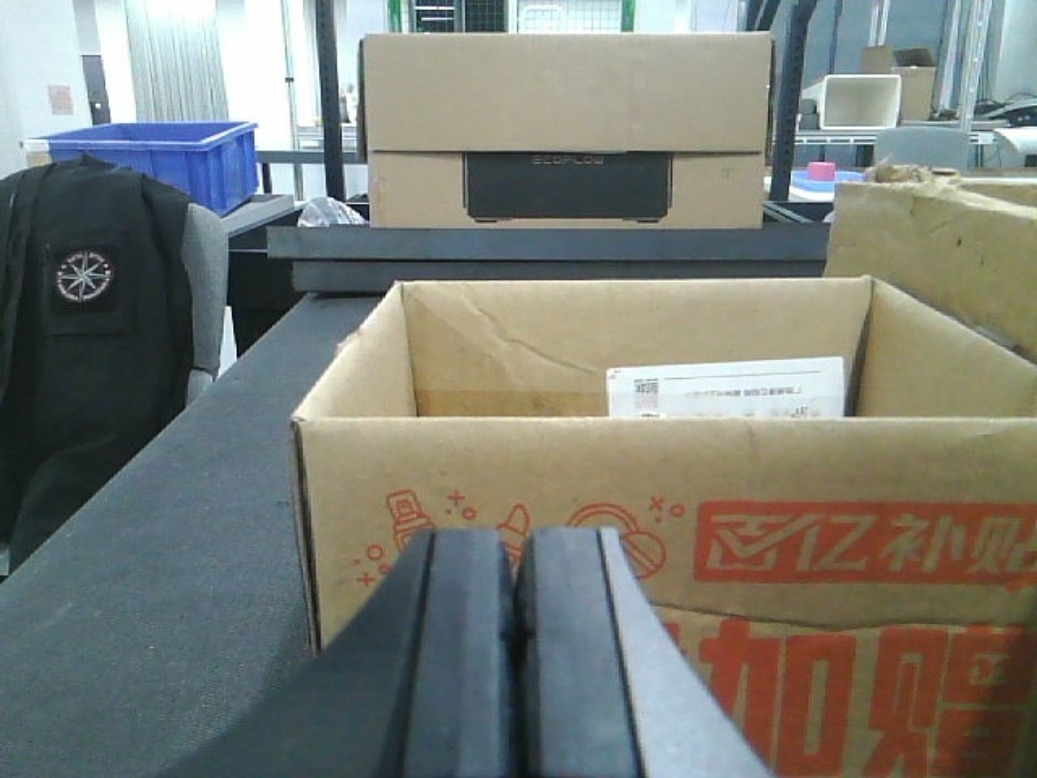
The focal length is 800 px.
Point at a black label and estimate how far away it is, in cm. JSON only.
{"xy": [567, 190], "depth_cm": 96.4}
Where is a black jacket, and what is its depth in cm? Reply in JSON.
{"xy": [91, 326], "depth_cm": 111.6}
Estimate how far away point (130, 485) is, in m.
0.510
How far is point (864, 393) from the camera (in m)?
0.368
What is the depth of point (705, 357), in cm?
37.3
